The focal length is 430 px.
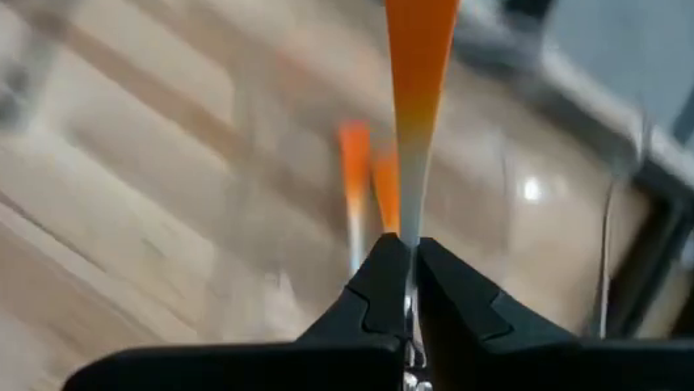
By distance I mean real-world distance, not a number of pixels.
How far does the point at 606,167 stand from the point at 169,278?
28.7 cm

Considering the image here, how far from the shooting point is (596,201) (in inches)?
10.81

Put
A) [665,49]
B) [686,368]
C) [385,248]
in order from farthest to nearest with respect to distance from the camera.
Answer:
[665,49] → [385,248] → [686,368]

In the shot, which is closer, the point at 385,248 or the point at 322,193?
the point at 385,248

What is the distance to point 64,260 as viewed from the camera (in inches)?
9.82

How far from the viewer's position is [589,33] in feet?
0.89

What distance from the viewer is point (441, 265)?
3.34 inches

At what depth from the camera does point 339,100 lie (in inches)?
10.45

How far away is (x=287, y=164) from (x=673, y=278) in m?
0.26

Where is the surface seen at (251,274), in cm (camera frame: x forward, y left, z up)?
(25.6, 5.6, -4.6)

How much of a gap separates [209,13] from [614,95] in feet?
0.88

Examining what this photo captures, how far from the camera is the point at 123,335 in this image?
0.25m

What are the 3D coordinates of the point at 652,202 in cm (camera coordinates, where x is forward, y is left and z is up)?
(27.4, -20.9, -0.5)

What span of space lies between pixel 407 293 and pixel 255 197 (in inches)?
7.68

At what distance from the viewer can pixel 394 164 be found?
0.26 m

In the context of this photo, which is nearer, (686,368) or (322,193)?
(686,368)

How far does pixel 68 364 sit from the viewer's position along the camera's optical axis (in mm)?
246

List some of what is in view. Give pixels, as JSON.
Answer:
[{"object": "orange-handled utensil", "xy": [420, 34]}]
